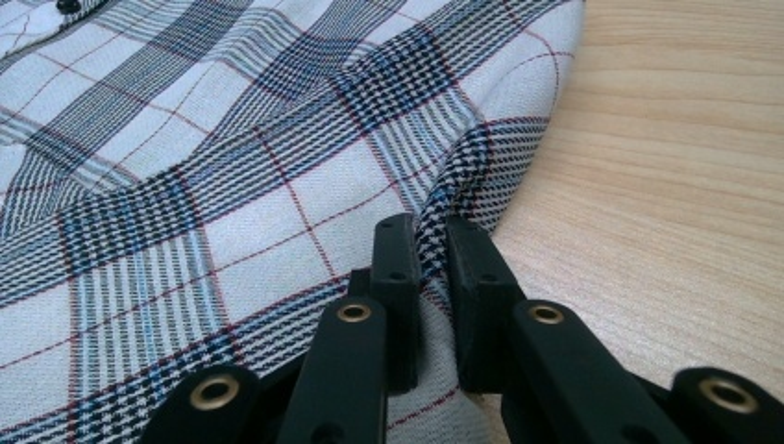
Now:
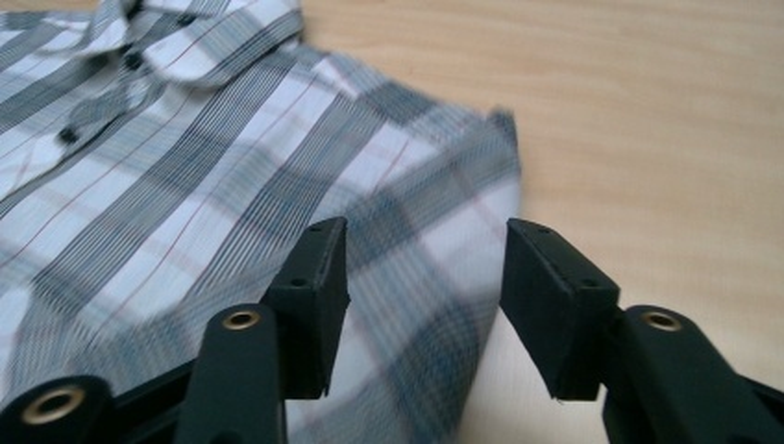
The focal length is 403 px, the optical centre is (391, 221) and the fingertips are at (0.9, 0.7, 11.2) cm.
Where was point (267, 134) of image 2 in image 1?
[287, 0]
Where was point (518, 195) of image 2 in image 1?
[579, 13]
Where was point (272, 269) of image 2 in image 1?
[291, 124]
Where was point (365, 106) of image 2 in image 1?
out of view
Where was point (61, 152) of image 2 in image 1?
[59, 22]
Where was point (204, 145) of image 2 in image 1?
[217, 11]
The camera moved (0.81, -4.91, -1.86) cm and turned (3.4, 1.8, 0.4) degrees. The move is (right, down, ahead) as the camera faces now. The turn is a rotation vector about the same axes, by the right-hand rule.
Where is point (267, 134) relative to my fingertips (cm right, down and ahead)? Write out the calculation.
In image 1: (287, 0)
Lens distortion: small
Without the rotation = (287, 0) rotated by (-3.4, -1.8, -0.4) degrees = (275, 29)
Shift in y = 29 − 134 = -105 px
Pixels from centre = 29 − 221 = -192 px
Depth = (focal length × move down − pixels from centre × move ahead) ÷ shift = (403 × (-4.91) − (-192) × (-1.86)) ÷ (-105) = (-1978.73 − 357.12) ÷ (-105) = -2335.85 ÷ (-105) = 22.2 cm
Right of the camera = (x − centre x) × depth ÷ focal length = (267 − 391) × 22.2 ÷ 403 = -6.8 cm
Down from the camera = (y − centre y) × depth ÷ focal length = (134 − 221) × 22.2 ÷ 403 = -4.8 cm
From the fingertips = (right, down, depth) − fingertips = (-6.8, -4.8, 22.2) − (0.9, 0.7, 11.2) = (-7.7, -5.5, 11.0) cm
Between the fingers? no
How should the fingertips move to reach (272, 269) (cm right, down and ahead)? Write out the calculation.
In image 1: (291, 124)
Lens distortion: small
Without the rotation = (291, 124) rotated by (-3.4, -1.8, -0.4) degrees = (278, 149)
Shift in y = 149 − 269 = -120 px
Pixels from centre = 149 − 221 = -72 px
Depth = (focal length × move down − pixels from centre × move ahead) ÷ shift = (403 × (-4.91) − (-72) × (-1.86)) ÷ (-120) = (-1978.73 − 133.92) ÷ (-120) = -2112.65 ÷ (-120) = 17.6 cm
Right of the camera = (x − centre x) × depth ÷ focal length = (272 − 391) × 17.6 ÷ 403 = -5.2 cm
Down from the camera = (y − centre y) × depth ÷ focal length = (269 − 221) × 17.6 ÷ 403 = 2.1 cm
From the fingertips = (right, down, depth) − fingertips = (-5.2, 2.1, 17.6) − (0.9, 0.7, 11.2) = (-6.1, 1.4, 6.4) cm
Between the fingers? no
